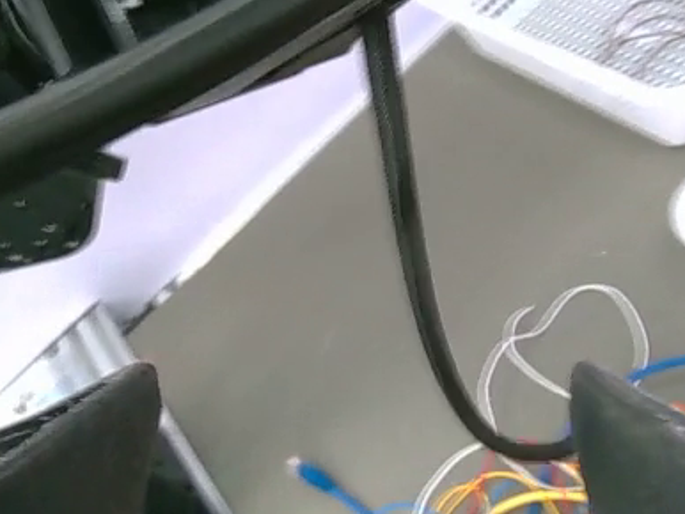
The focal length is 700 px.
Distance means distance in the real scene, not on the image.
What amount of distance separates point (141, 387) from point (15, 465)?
0.151ft

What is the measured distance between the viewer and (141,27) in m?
0.154

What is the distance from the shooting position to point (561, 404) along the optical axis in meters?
0.513

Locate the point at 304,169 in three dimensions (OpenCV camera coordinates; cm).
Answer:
(-4.2, -9.9, 79.9)

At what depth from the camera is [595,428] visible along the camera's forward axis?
0.129 metres

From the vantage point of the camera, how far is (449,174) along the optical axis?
69.5 centimetres

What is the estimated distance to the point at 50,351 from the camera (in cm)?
82.1

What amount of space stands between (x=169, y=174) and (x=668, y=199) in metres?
0.526

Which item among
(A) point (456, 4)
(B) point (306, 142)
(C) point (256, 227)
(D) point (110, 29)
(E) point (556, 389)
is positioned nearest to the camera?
(D) point (110, 29)

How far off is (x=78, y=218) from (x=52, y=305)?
22.72 inches

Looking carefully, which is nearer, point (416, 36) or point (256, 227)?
point (256, 227)

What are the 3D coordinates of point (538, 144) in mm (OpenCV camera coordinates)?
(189, -108, 665)

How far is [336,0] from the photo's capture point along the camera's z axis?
109mm

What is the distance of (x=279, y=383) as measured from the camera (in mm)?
646

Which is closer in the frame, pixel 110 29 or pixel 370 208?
pixel 110 29

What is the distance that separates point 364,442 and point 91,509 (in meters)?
0.476

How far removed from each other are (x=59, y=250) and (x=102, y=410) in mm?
187

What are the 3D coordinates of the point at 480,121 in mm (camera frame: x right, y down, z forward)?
(142, -140, 717)

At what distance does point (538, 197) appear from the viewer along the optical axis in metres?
0.631

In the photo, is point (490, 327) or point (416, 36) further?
point (416, 36)

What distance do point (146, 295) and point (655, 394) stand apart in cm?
60.4

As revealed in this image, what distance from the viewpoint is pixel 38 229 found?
0.278 m

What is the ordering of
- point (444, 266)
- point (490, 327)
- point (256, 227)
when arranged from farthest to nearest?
point (256, 227), point (444, 266), point (490, 327)
